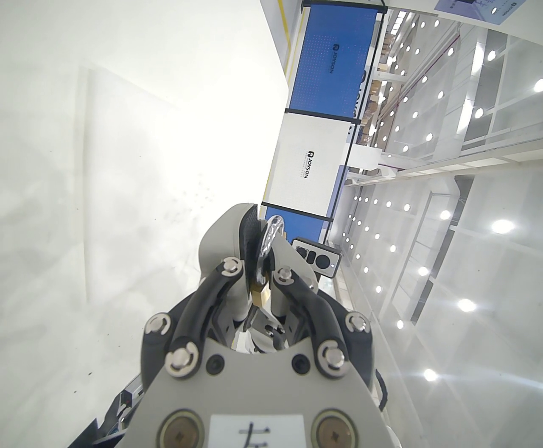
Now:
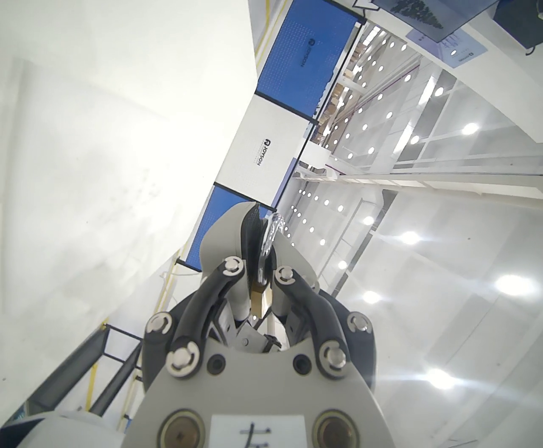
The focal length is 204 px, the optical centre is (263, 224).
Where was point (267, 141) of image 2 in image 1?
[310, 152]
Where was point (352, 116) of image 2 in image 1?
[398, 108]
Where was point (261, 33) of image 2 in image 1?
[285, 56]
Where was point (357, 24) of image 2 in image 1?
[378, 16]
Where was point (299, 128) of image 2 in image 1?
[340, 133]
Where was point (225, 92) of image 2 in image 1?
[259, 99]
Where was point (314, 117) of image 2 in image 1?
[355, 117]
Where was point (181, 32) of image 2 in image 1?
[209, 41]
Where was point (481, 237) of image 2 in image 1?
out of view
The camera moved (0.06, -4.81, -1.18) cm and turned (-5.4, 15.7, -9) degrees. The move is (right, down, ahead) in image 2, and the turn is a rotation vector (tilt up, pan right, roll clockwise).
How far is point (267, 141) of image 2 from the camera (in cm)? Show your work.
Match in image 1: (310, 152)
Lens distortion: small
Without the rotation = (310, 152) rotated by (5.4, -15.7, 9) degrees = (266, 136)
Shift in y = 136 - 141 = -5 px, too small to triangulate
Estimated depth ≈ 302.0 cm
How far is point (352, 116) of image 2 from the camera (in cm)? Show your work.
Match in image 1: (398, 108)
Lens distortion: too large to triangulate
Estimated depth ≈ 1137.9 cm
